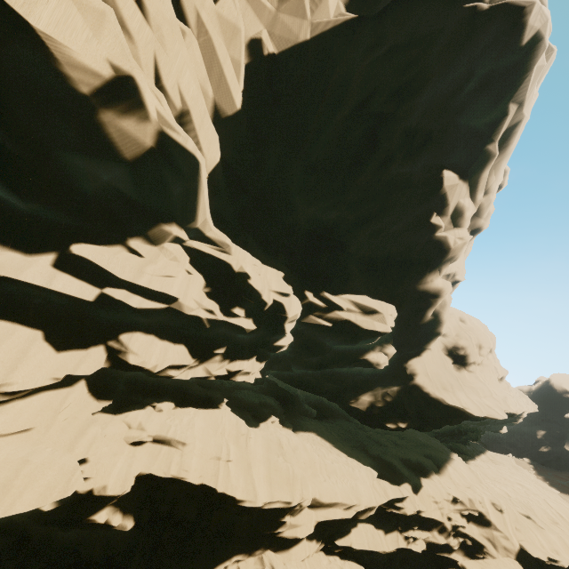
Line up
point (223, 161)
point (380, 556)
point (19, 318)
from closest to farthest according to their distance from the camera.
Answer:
point (19, 318) → point (223, 161) → point (380, 556)

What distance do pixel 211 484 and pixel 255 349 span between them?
6.59 meters

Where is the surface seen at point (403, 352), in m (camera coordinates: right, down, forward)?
(10.70, 6.13, 25.64)

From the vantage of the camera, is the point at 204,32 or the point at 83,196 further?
the point at 204,32

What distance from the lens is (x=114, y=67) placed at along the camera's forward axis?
6148 mm

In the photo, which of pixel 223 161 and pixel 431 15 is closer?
pixel 223 161

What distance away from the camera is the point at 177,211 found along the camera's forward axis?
10.7 meters

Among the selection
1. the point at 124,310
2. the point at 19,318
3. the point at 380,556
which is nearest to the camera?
the point at 19,318

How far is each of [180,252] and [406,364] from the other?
21.3 m

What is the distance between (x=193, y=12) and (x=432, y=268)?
20.5 m

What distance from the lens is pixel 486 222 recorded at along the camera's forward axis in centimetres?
2416

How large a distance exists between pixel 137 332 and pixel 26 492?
5.12 meters

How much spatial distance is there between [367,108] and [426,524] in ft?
88.3

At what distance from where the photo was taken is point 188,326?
40.2 ft

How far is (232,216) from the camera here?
1548cm

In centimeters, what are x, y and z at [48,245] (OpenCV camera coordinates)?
(-688, -113, 830)

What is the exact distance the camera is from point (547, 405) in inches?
2628

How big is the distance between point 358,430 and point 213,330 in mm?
19594

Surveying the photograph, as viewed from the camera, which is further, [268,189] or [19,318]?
[268,189]

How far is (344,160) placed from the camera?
18.1 m

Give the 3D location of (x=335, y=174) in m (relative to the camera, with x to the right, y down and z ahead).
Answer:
(3.30, -7.10, 18.39)

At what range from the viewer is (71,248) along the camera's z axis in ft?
28.0

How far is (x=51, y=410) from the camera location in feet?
28.1
